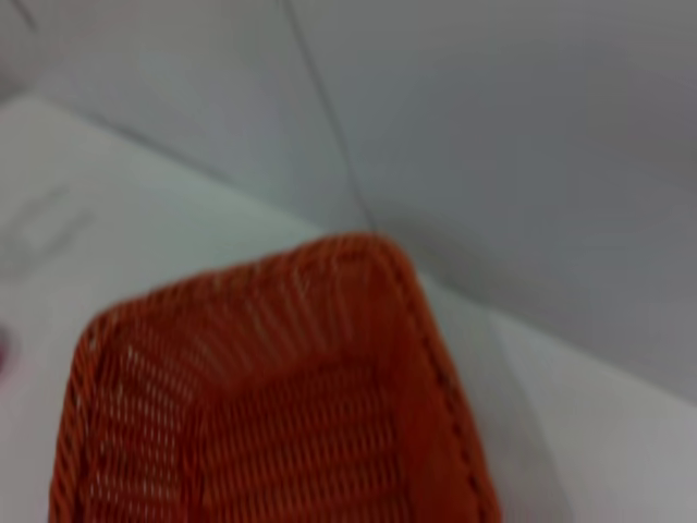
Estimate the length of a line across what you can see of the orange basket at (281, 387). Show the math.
Real span ≈ 21.5 cm
Edges: (70, 378), (456, 378)
Span in pixels = 456 - 70 = 386 px
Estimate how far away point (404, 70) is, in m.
0.32
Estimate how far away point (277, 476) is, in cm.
40.7
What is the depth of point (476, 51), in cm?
28.0
